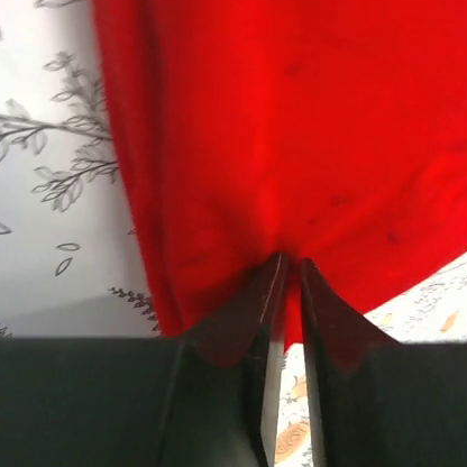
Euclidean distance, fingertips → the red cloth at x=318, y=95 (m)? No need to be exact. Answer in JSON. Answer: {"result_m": 0.06}
